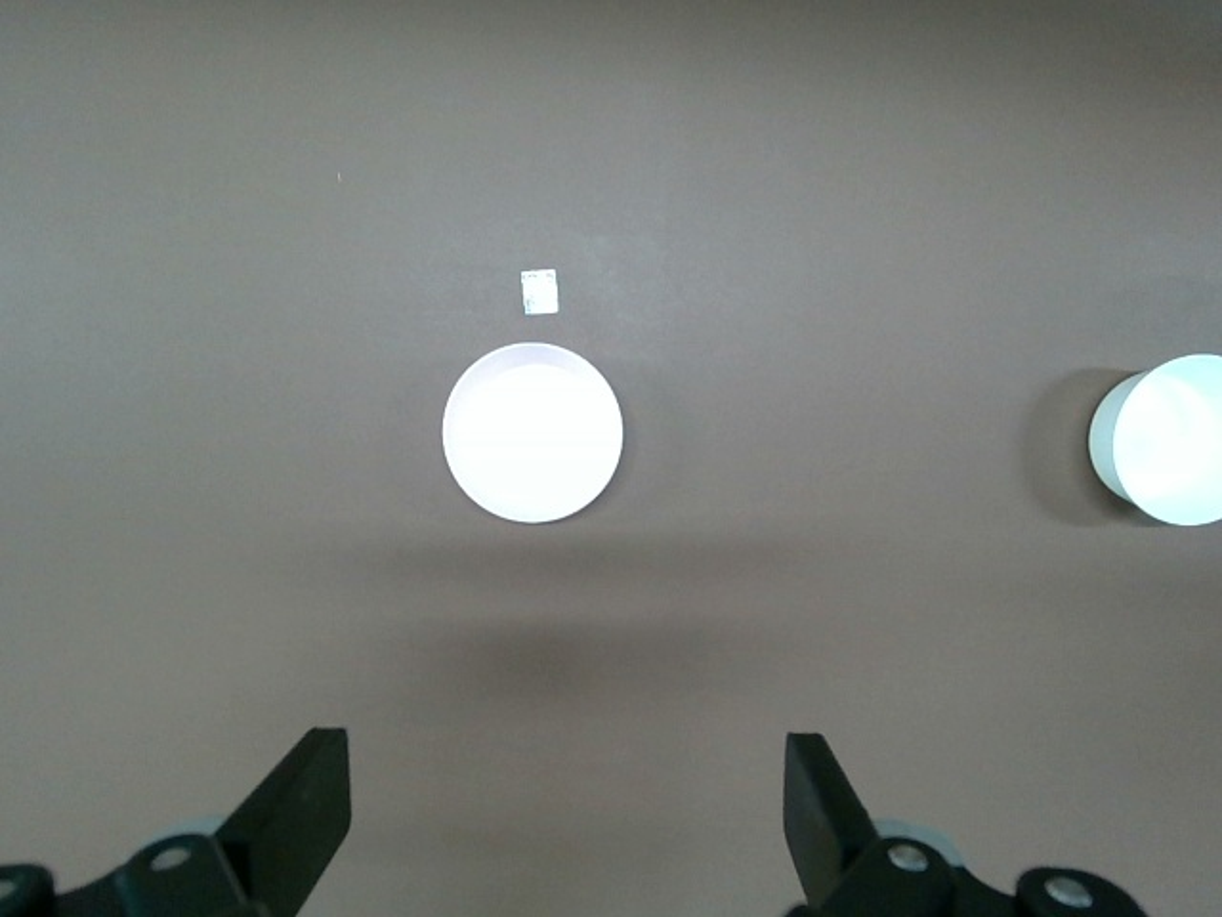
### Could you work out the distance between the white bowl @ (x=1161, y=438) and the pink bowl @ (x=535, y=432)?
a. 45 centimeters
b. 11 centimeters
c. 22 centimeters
a

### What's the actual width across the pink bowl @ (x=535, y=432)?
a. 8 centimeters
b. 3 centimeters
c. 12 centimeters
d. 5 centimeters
c

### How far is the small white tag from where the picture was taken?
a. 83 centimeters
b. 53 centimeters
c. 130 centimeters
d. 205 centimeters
b

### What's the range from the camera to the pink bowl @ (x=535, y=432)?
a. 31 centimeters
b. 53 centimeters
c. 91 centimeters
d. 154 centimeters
b

